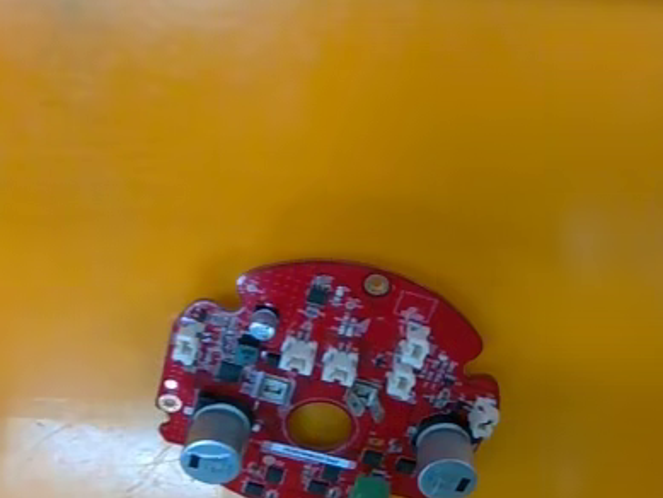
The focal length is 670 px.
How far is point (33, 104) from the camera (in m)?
0.160
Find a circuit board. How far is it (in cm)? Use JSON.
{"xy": [326, 396], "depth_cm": 18.4}
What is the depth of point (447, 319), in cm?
17.6
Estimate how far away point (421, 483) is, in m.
0.182
